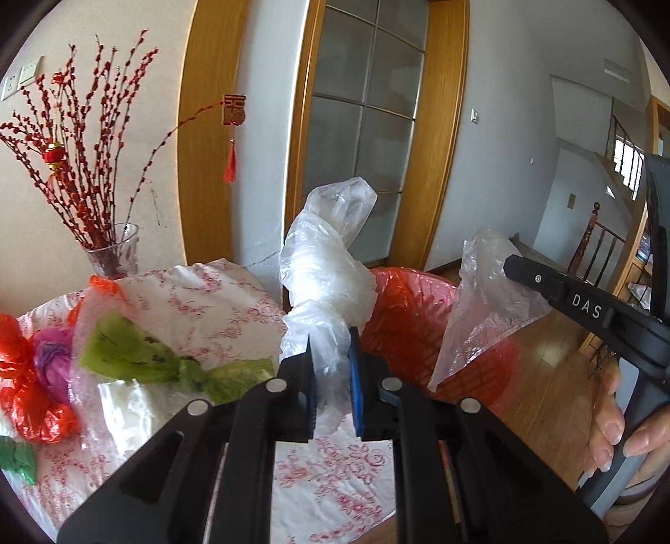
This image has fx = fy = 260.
Q1. How far from the camera would you say the crumpled white plastic bag at 327,268 is, in millimetres?
A1. 139

Q2. Say the depth of the basket at 401,317. Give it in millimetres.
A2. 438

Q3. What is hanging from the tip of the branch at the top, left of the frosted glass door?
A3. It is a small red ornament with a tassel.

Q4. Tell me the depth offset from the floral cloth at 209,305 to the surface at 158,265. Give it in millimetres.
A4. 385

Q5. If you stretched a string from the basket at 401,317 straight to the floral cloth at 209,305, how long would it be, in millimetres?
A5. 314

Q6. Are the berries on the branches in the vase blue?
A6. No, they're red.

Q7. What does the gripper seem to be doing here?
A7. It seems to be picking up plastic bags from a table, perhaps to sort or tidy them.

